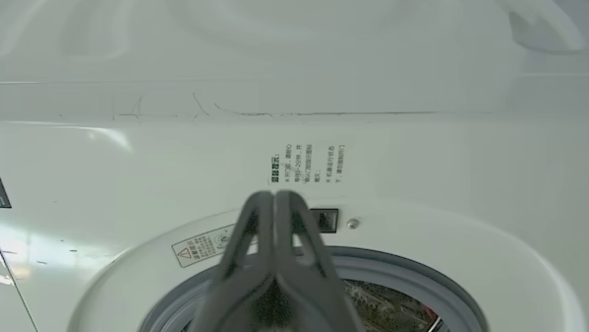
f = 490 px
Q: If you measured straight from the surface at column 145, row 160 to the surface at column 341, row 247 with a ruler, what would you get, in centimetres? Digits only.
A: 17.1
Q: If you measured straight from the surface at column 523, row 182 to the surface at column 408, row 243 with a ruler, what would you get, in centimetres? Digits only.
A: 9.9
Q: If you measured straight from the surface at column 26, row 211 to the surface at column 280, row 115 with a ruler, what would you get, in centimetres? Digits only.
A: 19.4
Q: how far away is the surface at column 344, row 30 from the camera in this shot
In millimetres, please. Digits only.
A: 425
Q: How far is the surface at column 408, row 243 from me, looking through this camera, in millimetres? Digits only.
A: 391
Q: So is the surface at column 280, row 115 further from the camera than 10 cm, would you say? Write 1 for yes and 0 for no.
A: 1
